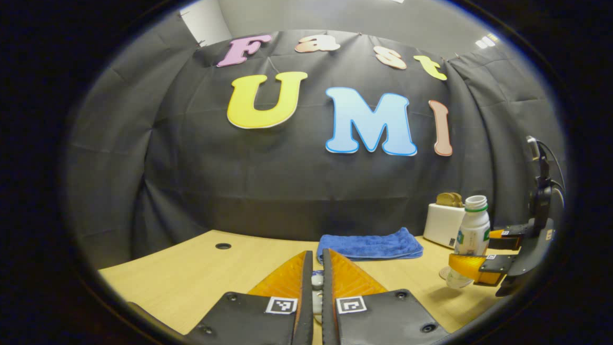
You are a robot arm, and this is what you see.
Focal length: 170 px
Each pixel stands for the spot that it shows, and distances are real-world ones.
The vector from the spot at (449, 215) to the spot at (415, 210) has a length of 16.7cm.
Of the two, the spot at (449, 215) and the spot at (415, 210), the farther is the spot at (415, 210).
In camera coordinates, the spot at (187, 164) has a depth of 61.1cm.
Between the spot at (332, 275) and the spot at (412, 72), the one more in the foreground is the spot at (332, 275).
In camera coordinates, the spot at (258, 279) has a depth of 32.4cm.
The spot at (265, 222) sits 62.7cm from the camera.
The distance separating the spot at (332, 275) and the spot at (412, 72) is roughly 108.8cm.
